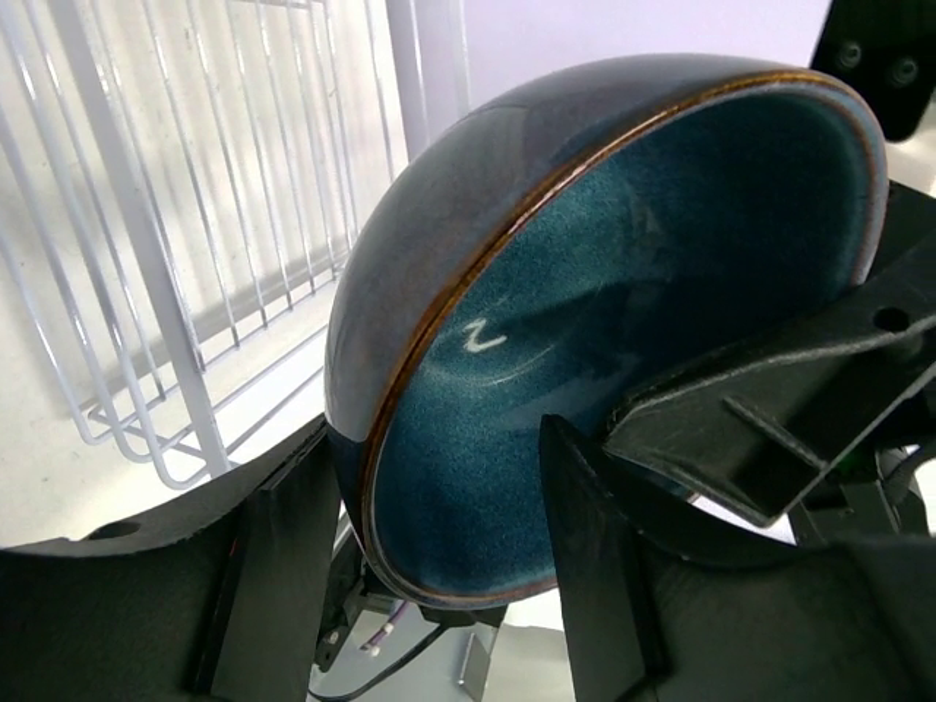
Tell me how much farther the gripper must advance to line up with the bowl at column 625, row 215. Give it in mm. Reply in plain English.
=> Along the tool axis, the bowl at column 625, row 215 sits beyond the tool tip by 55 millimeters.
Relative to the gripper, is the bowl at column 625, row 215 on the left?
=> No
